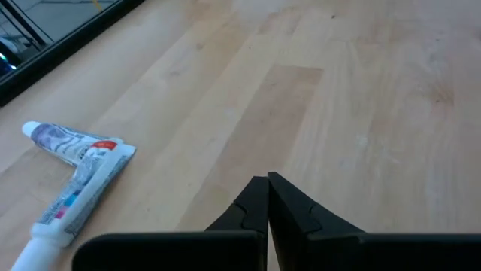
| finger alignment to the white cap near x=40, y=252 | 0.131 metres left and 0.059 metres down |
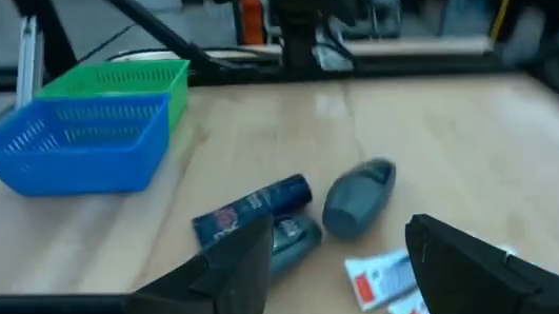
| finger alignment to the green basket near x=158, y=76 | 0.206 metres left and 0.011 metres up |
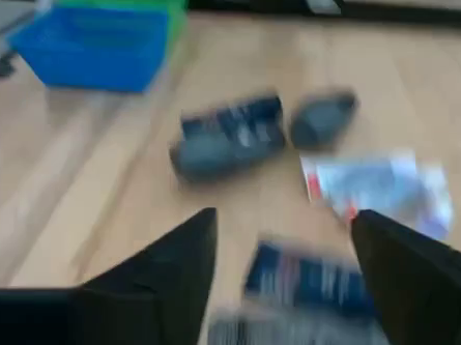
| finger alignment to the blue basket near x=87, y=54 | 0.181 metres left and 0.040 metres up |
